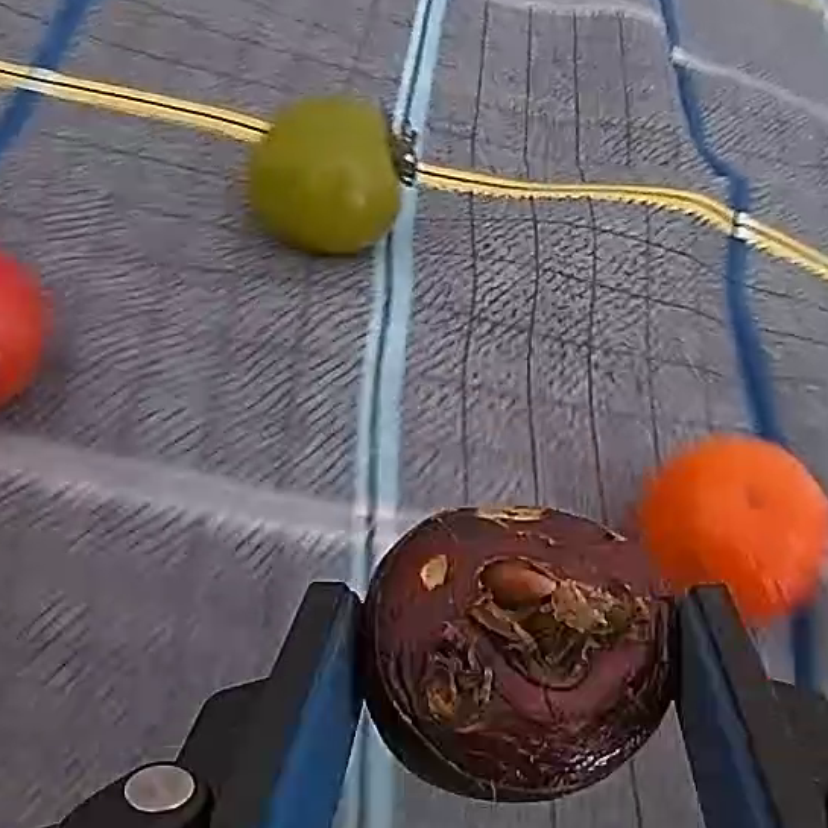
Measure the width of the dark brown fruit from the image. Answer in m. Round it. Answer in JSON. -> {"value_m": 0.04}
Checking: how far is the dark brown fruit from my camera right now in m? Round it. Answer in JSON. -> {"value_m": 0.10}
